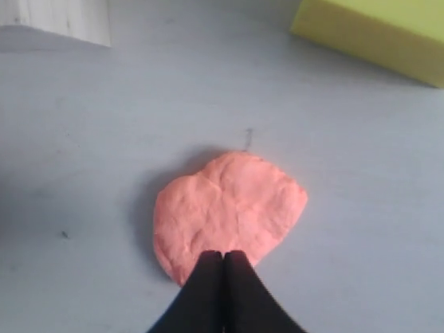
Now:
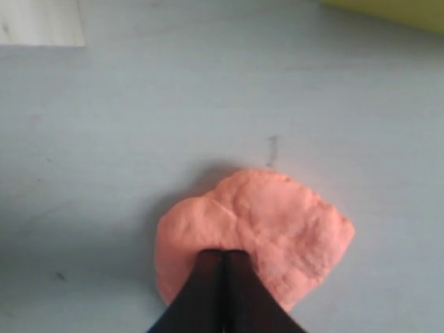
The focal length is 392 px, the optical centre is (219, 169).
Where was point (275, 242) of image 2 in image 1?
[251, 208]
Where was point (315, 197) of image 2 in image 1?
[281, 173]
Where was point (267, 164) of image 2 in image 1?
[244, 149]
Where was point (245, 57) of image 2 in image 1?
[235, 65]
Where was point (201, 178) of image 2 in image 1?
[194, 157]
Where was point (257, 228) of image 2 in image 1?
[237, 197]
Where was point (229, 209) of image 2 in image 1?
[216, 183]
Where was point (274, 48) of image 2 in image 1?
[257, 60]
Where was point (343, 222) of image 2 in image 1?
[301, 191]
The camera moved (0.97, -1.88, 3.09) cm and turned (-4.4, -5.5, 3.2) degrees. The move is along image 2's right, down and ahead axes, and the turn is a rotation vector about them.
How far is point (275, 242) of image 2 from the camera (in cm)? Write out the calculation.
Match in image 1: (251, 208)
Lens distortion: small
With the camera's turn undone = (251, 208) rotated by (4.4, 5.5, -3.2) degrees = (290, 175)
Parallax in y = 175 - 242 = -67 px
Pixels from centre = 175 - 169 = 6 px
Depth = (focal length × move down - pixels from centre × move ahead) / parallax = (392 × (-1.88) - 6 × 3.09) / (-67) = (-736.96 - 18.54) / (-67) = -755.5 / (-67) = 11.3 cm
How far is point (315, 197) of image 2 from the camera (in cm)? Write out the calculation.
Match in image 1: (281, 173)
Lens distortion: small
With the camera's turn undone = (281, 173) rotated by (4.4, 5.5, -3.2) degrees = (320, 138)
Parallax in y = 138 - 197 = -59 px
Pixels from centre = 138 - 169 = -31 px
Depth = (focal length × move down - pixels from centre × move ahead) / parallax = (392 × (-1.88) - (-31) × 3.09) / (-59) = (-736.96 - (-95.79)) / (-59) = -641.17 / (-59) = 10.9 cm
